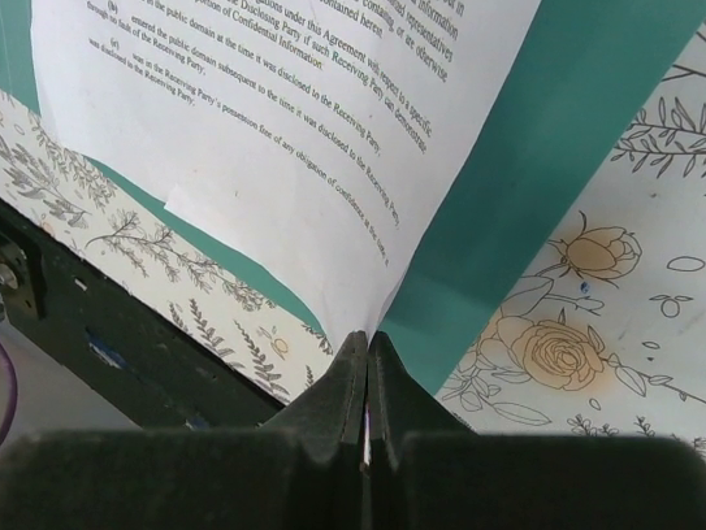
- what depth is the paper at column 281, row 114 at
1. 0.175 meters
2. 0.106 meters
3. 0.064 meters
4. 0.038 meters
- 1. 0.175 meters
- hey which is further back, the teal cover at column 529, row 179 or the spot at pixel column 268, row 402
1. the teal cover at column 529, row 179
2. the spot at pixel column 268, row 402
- 2. the spot at pixel column 268, row 402
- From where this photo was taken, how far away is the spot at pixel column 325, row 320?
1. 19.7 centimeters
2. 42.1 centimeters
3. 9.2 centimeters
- 1. 19.7 centimeters
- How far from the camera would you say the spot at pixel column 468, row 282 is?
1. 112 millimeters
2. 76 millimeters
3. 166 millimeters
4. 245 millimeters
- 3. 166 millimeters
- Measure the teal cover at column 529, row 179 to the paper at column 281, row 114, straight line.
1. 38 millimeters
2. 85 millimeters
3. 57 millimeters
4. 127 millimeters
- 2. 85 millimeters
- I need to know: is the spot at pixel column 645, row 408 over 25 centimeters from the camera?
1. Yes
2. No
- 2. No
